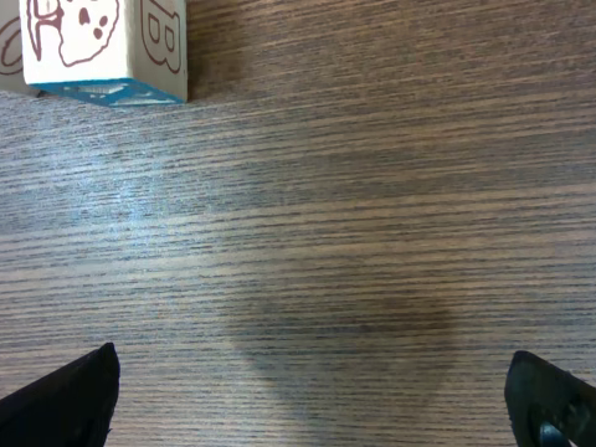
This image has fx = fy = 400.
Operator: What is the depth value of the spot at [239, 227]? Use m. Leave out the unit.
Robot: 0.124
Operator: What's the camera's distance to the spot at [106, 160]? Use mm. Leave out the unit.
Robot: 131
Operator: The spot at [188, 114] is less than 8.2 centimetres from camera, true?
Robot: No.
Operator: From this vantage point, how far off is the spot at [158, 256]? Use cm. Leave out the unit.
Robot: 13.0
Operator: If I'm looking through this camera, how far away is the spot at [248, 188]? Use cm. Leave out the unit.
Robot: 12.2
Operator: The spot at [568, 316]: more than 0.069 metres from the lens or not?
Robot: Yes.
